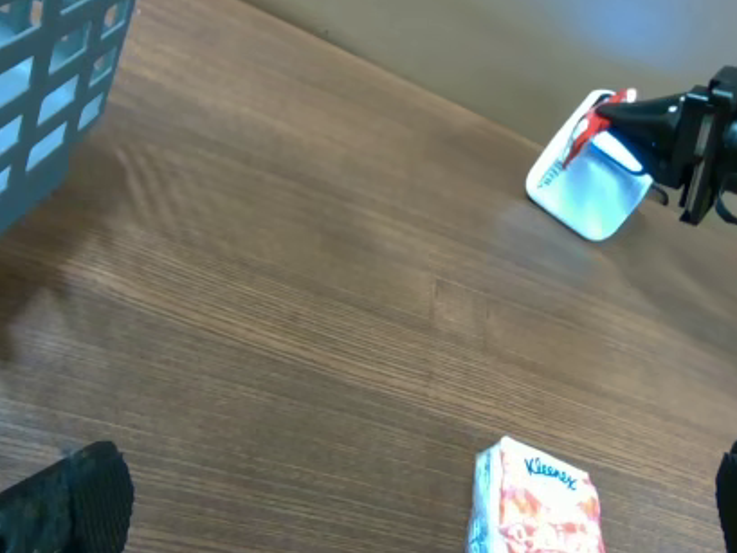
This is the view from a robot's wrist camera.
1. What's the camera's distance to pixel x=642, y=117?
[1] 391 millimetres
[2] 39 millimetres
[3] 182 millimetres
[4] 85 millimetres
1
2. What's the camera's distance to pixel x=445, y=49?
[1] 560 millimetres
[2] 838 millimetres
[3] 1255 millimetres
1
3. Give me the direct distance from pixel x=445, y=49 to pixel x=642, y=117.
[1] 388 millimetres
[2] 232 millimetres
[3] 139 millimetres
2
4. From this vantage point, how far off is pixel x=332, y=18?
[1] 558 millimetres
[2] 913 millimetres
1
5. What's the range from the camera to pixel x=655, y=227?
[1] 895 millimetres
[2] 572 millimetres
2
